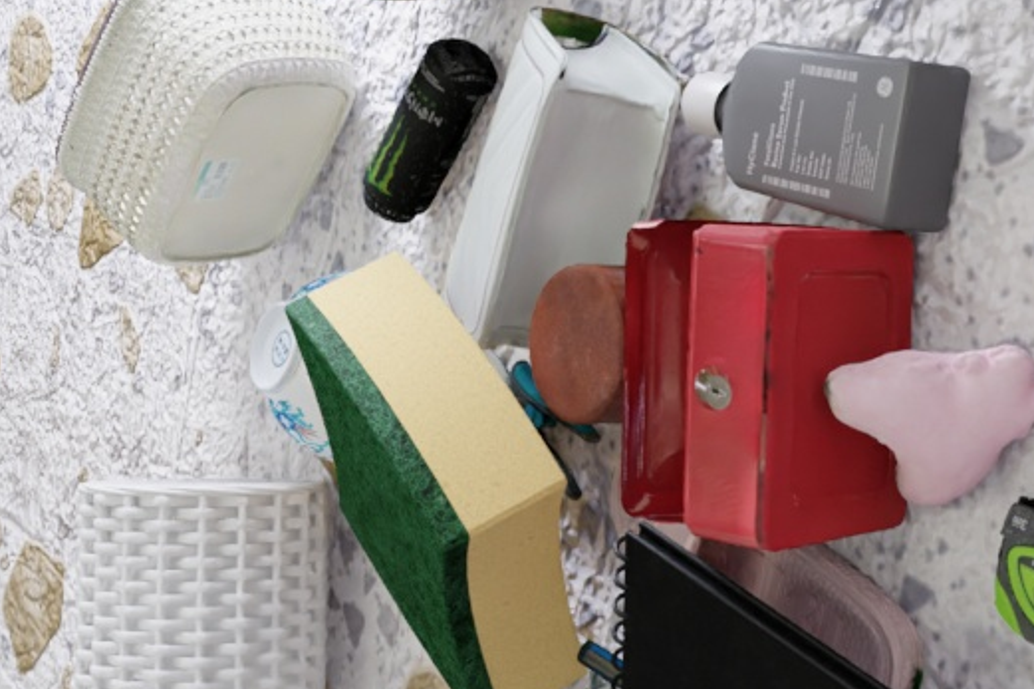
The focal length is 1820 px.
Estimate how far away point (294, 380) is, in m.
1.28
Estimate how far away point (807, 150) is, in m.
0.94
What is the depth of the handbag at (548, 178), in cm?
109.5
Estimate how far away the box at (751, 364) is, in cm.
90.6
